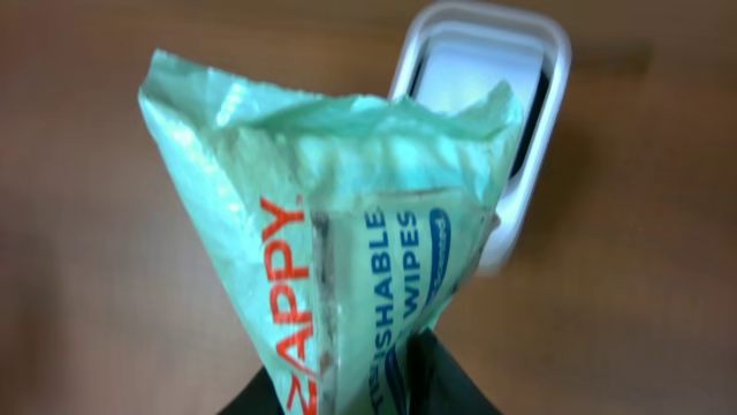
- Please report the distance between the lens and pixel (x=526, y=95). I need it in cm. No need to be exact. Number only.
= 20
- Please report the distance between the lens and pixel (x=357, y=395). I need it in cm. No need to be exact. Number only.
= 6
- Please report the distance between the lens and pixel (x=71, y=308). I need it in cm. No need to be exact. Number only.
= 28
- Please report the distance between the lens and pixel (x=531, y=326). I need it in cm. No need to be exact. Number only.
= 24
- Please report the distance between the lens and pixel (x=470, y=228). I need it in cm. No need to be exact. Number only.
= 7
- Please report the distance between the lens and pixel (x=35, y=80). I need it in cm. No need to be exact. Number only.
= 36
